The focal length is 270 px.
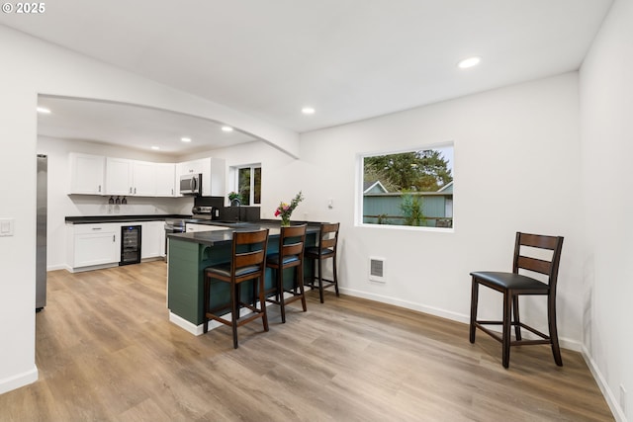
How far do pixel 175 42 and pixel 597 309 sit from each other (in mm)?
3606

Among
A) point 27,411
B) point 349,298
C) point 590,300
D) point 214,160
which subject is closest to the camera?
point 27,411

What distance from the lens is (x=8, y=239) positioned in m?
1.77

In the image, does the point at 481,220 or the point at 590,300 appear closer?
the point at 590,300

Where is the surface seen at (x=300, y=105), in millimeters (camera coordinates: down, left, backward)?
(-1245, 192, -3213)

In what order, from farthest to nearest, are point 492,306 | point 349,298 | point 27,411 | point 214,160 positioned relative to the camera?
1. point 214,160
2. point 349,298
3. point 492,306
4. point 27,411

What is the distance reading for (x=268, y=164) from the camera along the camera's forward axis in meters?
4.84

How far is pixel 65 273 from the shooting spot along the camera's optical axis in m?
4.77

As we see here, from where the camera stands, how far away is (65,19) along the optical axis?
1.73 metres

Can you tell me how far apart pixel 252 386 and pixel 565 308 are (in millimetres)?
2677

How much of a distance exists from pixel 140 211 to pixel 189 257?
4502 mm

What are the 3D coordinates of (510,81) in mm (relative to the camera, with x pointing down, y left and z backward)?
(-1213, -1820, -2557)

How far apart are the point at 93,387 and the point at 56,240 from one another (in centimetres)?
459

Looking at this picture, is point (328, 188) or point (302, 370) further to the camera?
point (328, 188)

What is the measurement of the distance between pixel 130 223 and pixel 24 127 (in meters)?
4.13

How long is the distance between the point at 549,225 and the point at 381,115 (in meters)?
2.14

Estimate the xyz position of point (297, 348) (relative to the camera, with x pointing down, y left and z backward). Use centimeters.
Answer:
(119, 17, -236)

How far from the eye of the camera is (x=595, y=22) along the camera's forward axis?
176cm

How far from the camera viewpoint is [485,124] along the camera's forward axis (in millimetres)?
2777

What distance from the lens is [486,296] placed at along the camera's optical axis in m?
2.79

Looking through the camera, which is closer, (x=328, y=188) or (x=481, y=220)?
(x=481, y=220)

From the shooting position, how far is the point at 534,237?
2318 mm

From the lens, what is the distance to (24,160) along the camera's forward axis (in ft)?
5.94
